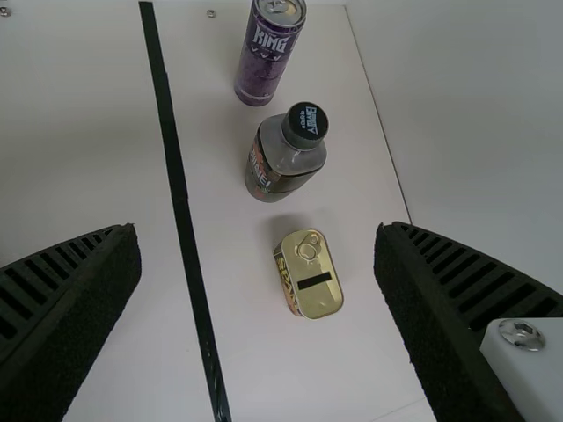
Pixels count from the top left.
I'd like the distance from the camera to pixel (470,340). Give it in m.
0.063 m.
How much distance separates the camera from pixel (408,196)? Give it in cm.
50.3 cm.
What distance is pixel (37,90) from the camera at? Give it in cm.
41.2 cm.
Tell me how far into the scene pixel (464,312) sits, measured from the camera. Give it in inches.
2.8 in.
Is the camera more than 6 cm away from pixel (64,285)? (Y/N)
Y.
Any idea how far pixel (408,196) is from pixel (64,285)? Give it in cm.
48.7 cm.
